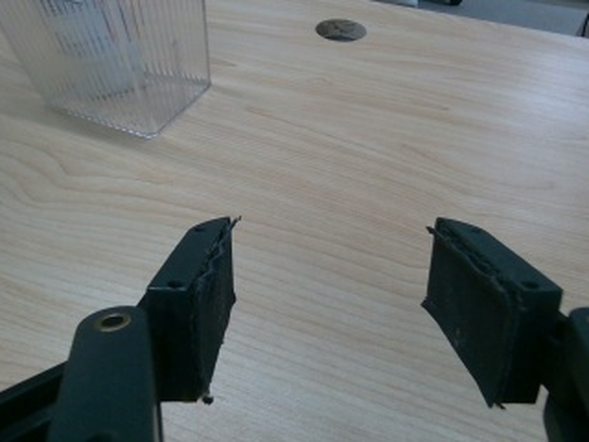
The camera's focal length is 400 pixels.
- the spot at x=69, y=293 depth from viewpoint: 19 centimetres
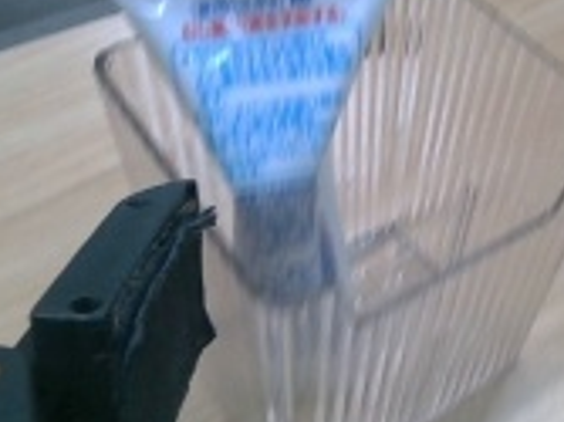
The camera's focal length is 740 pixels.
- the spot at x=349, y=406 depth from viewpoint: 19 centimetres
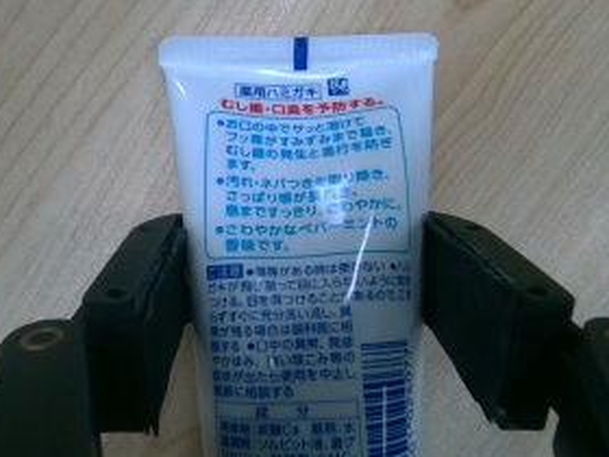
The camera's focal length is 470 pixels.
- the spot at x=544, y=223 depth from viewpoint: 12 centimetres
